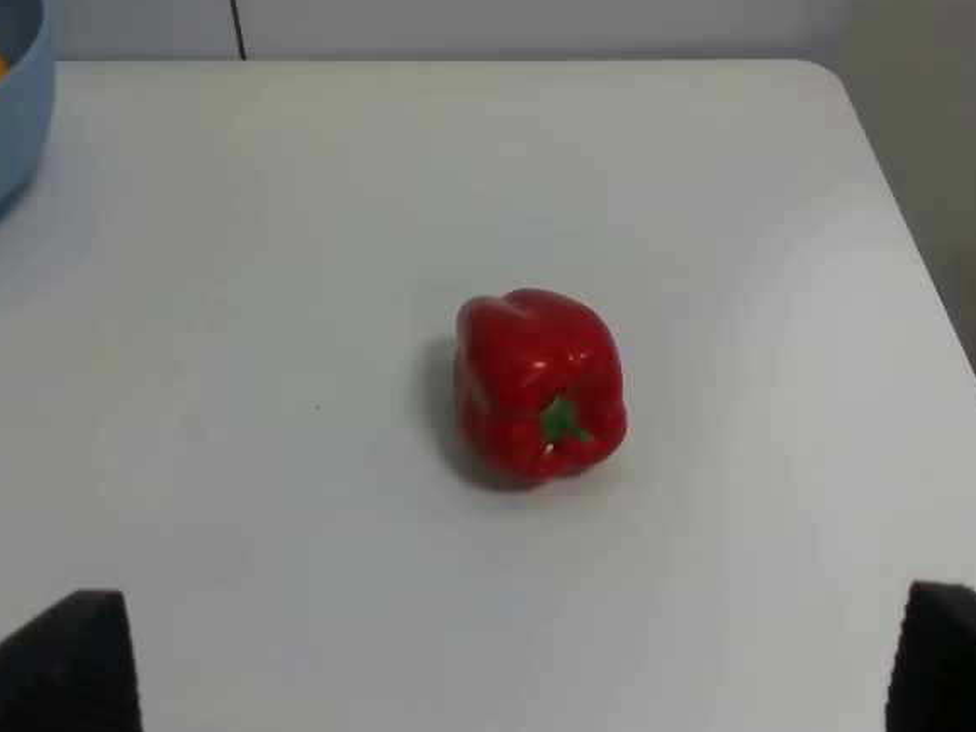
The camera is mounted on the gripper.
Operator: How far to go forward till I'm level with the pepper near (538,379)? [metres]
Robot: About 0.296 m.
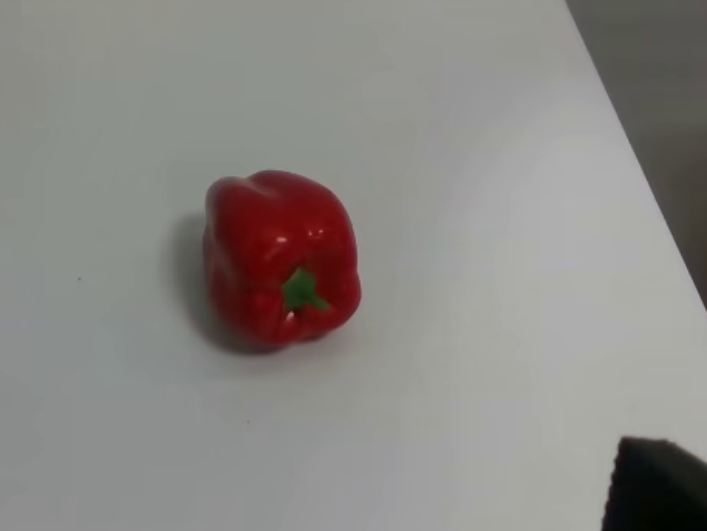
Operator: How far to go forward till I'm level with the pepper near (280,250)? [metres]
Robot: About 0.297 m.
